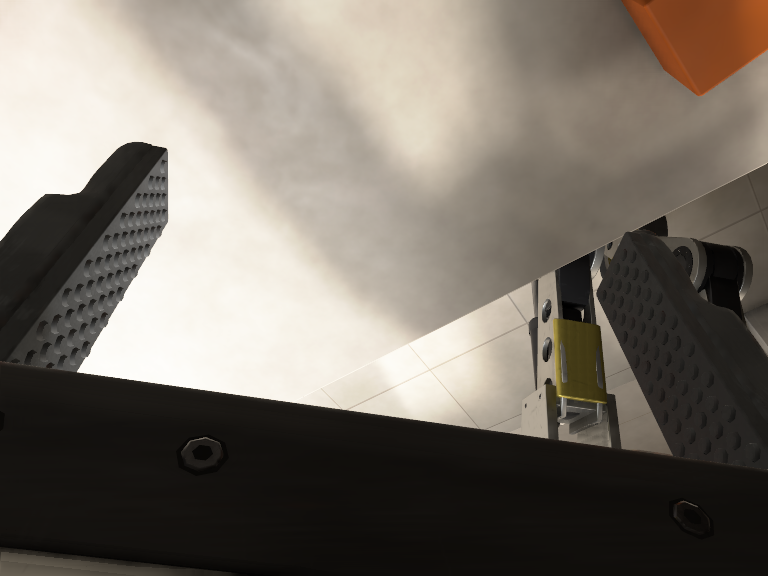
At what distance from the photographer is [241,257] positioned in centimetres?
43.3

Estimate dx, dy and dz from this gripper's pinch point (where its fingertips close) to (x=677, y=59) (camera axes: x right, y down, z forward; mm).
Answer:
(143, -98, 153)

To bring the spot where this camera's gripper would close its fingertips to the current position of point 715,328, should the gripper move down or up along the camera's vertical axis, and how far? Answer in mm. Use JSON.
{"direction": "down", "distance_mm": 23}

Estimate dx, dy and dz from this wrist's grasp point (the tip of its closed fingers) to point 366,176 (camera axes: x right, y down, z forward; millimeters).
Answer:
(-15, -57, 245)

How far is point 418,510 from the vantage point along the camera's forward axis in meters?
0.06

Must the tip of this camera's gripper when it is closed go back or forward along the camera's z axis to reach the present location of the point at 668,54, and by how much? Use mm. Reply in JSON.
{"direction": "forward", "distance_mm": 162}

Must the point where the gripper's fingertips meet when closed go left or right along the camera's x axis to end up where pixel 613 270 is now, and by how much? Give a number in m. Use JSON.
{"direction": "right", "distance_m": 0.054}

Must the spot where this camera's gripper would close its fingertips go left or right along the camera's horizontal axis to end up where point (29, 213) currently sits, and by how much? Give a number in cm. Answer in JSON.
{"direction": "left", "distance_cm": 6.6}

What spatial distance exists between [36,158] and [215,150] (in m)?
0.12

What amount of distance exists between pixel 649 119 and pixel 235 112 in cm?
25.2

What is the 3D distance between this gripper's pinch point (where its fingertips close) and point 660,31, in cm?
22.5

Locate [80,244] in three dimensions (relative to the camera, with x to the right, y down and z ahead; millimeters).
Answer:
(-51, -7, 104)

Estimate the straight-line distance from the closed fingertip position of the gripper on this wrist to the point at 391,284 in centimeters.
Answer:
29.4

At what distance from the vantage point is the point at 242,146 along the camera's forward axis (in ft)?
1.27

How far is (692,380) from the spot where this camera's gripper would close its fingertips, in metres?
0.07

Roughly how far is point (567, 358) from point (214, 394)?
80.6cm

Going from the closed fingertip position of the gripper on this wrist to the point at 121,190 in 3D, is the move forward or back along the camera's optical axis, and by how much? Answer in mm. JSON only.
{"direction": "back", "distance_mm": 31}

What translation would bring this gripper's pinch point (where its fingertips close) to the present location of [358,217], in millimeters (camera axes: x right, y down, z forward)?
(-21, -32, 262)

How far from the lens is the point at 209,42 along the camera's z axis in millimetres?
350

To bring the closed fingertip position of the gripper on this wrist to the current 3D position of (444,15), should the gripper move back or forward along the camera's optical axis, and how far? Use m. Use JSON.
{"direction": "forward", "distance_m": 0.189}
